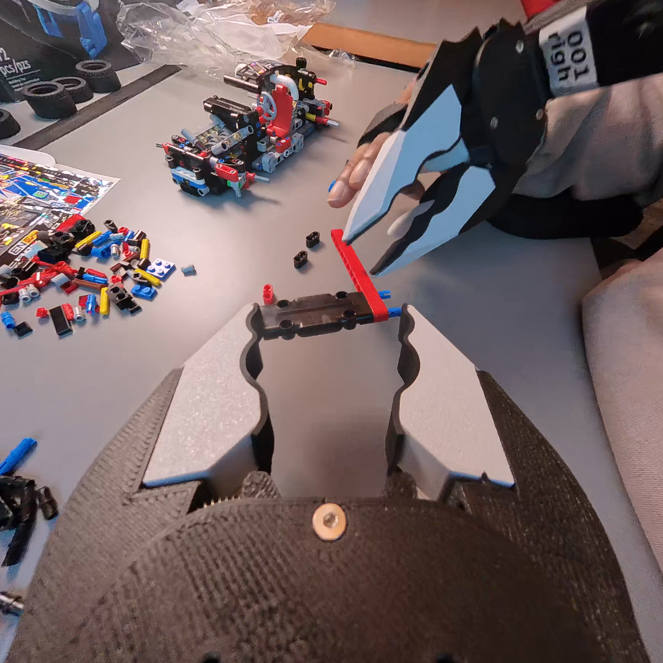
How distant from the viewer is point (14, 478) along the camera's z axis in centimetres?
14.2

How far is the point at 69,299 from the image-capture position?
20.4 cm

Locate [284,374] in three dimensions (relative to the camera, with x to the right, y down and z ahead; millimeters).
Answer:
(-31, 29, 186)

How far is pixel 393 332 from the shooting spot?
0.691 feet

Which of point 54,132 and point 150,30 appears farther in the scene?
point 150,30

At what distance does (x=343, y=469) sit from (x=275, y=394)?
61mm

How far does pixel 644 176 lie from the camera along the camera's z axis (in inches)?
10.31

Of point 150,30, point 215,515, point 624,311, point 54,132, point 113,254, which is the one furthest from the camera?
point 150,30

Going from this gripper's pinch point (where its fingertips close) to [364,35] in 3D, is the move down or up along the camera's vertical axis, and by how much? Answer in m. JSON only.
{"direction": "up", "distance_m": 0.495}

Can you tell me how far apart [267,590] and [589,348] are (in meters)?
0.262

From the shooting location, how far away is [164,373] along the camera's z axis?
0.181 metres

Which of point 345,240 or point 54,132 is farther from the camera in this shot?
point 54,132

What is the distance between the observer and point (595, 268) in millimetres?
263

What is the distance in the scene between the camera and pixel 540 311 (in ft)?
0.760

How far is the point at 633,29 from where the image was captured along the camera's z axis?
12.5 centimetres

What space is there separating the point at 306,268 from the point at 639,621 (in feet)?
0.911

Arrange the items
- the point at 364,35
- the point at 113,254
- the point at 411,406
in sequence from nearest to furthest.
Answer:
the point at 411,406, the point at 113,254, the point at 364,35

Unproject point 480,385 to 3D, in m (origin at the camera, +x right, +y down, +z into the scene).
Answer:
(0.045, 0.016, 0.085)

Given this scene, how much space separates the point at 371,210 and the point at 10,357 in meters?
0.244

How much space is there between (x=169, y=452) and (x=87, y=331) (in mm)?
184

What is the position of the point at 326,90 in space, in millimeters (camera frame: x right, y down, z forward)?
(-8, -375, 433)

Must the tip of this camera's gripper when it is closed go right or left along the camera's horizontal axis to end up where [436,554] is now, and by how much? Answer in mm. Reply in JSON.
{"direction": "right", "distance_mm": 17}

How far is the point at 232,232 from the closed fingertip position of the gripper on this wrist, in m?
0.156

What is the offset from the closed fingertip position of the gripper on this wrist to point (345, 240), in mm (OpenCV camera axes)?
(8, -39, 9)

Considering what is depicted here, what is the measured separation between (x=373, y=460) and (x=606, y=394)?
16.3cm

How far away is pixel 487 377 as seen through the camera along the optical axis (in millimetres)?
88

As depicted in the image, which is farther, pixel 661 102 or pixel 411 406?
pixel 661 102
